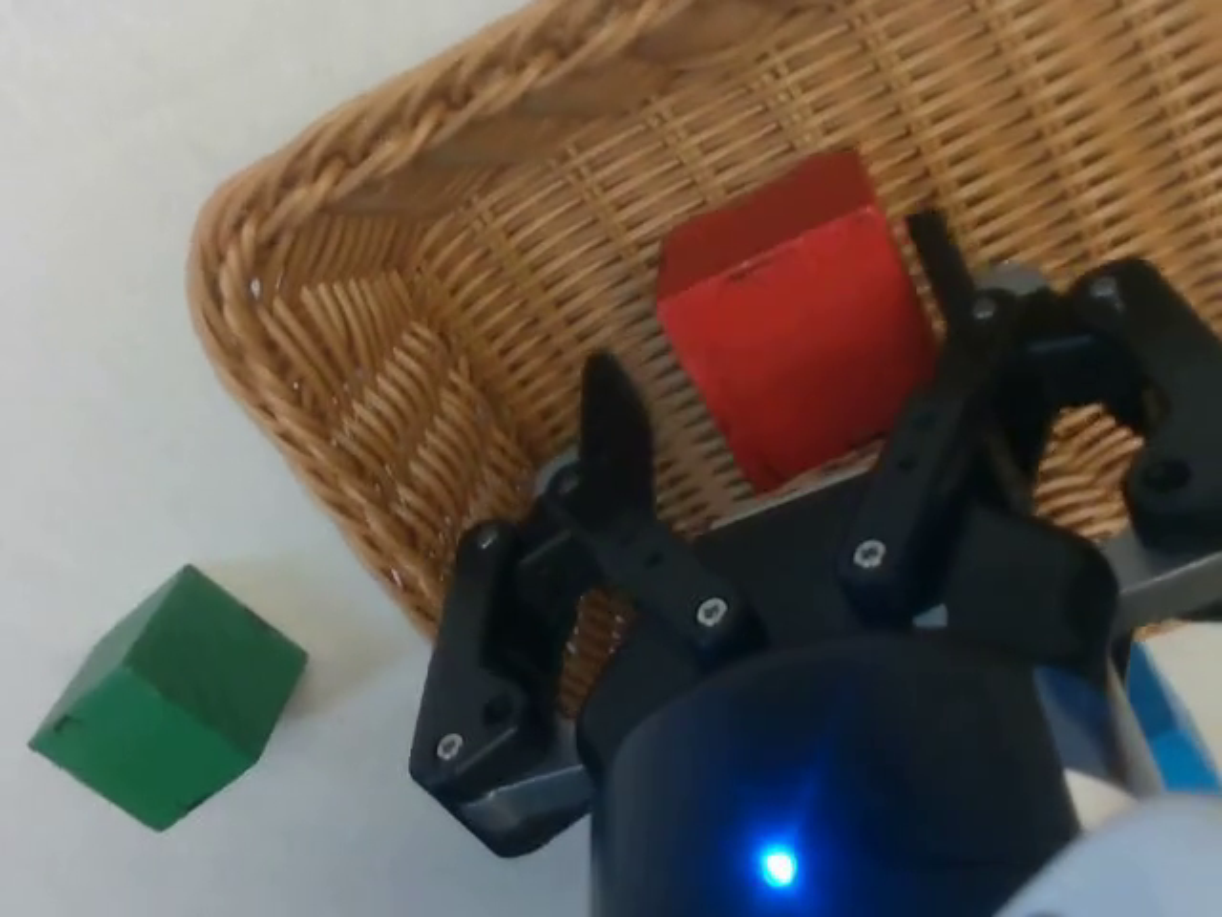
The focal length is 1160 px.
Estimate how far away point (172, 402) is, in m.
0.335
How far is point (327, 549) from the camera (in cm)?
36.0
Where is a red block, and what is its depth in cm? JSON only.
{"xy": [795, 316], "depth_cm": 23.8}
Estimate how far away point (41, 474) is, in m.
0.351
